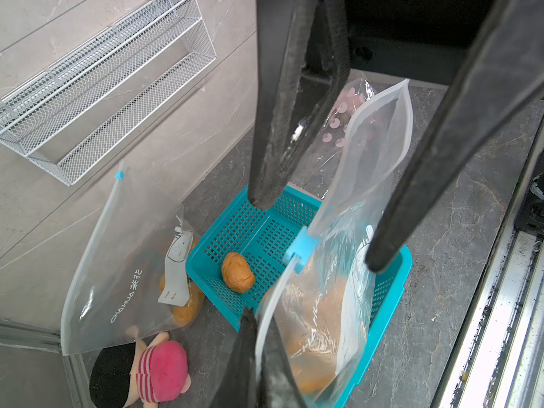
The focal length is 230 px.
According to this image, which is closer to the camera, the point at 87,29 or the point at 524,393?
the point at 524,393

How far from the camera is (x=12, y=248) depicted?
47.3 centimetres

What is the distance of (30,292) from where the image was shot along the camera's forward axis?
530 mm

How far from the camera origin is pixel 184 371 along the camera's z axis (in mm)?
435

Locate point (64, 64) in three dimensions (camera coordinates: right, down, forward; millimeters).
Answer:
(-403, -253, 410)

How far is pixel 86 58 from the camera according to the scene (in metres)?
0.422

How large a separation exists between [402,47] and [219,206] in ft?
2.031

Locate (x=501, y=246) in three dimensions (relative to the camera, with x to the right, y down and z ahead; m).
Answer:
(0.404, 0.070, 0.431)

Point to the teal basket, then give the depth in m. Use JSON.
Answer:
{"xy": [251, 225], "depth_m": 0.565}

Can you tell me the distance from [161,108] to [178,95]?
0.060m

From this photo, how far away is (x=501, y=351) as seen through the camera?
1.194 feet

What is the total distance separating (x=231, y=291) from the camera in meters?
0.495

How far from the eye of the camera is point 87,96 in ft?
1.365

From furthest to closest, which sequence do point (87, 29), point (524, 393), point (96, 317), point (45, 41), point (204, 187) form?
point (204, 187)
point (87, 29)
point (45, 41)
point (524, 393)
point (96, 317)

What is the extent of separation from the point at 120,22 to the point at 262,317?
63.0 centimetres

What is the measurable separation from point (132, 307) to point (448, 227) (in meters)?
0.580

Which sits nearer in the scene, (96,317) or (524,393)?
(96,317)

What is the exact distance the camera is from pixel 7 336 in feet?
1.668
